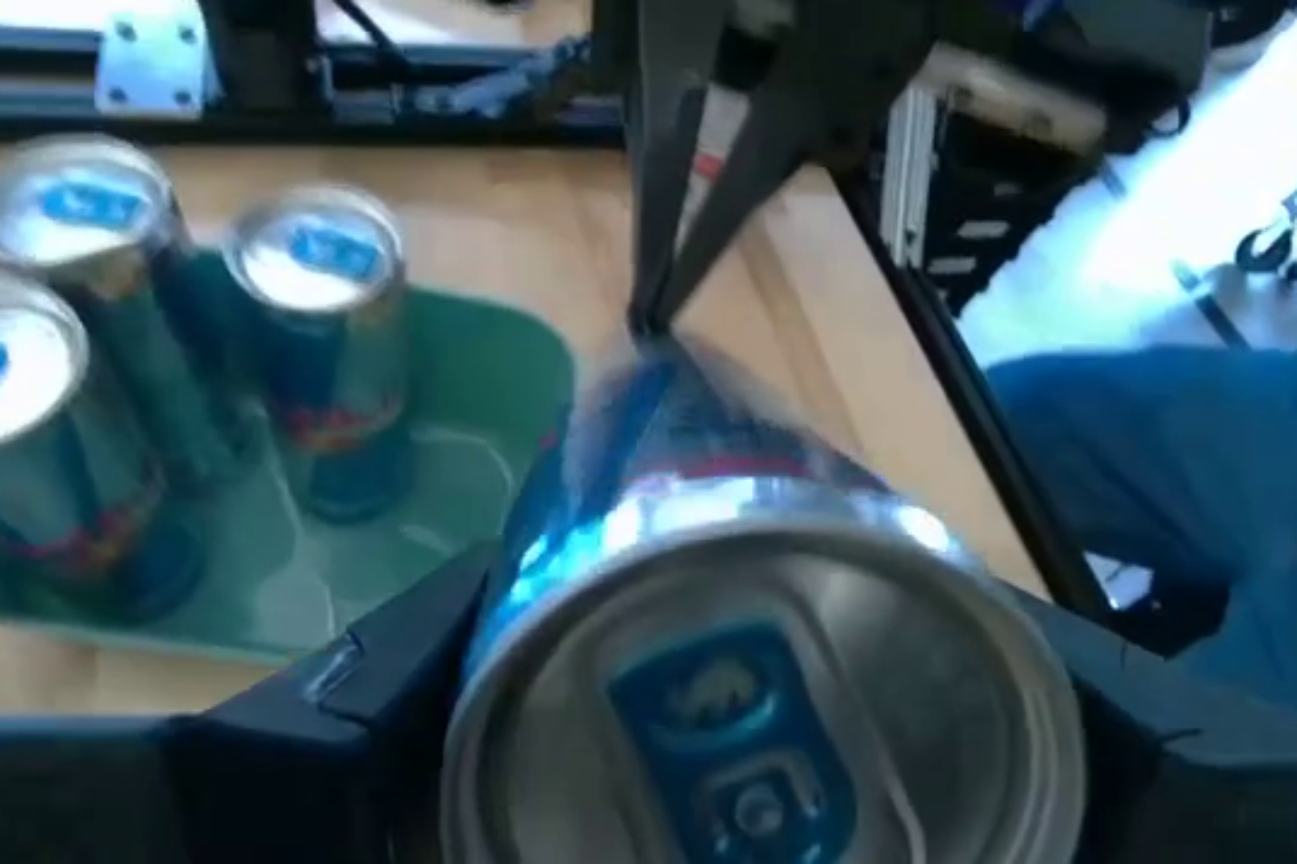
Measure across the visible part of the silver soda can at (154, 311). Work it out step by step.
Actual span ≈ 13.5 cm
Edges: (20, 149), (253, 431)
Apparent span = sqrt((253 - 20)^2 + (431 - 149)^2) = 366 px
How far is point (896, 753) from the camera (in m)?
0.078
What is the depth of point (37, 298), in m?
0.210
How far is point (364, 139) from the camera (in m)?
0.458
